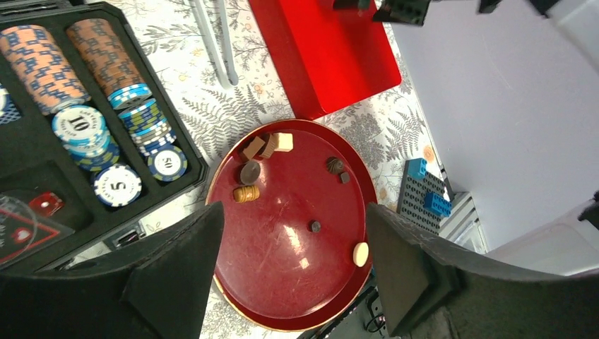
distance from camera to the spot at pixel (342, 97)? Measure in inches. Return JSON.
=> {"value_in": 17.5}
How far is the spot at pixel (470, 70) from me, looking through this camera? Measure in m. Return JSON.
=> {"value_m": 0.631}
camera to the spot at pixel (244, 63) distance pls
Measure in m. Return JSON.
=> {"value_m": 0.442}
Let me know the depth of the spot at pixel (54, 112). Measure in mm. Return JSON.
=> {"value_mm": 276}
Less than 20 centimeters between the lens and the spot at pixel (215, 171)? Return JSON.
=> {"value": false}
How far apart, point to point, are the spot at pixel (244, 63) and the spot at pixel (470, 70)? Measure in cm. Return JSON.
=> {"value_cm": 48.1}
